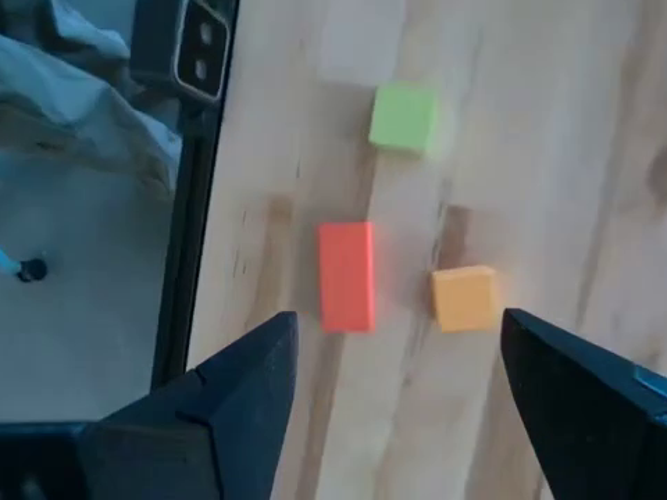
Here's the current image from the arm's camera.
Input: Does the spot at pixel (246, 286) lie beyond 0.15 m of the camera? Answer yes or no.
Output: yes
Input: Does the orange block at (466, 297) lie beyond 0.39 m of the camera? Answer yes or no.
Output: no
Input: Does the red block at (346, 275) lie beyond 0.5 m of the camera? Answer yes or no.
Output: no
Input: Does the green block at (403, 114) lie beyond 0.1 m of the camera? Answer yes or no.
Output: yes
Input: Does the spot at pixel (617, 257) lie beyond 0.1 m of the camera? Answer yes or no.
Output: yes
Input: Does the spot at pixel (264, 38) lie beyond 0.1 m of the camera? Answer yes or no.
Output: yes
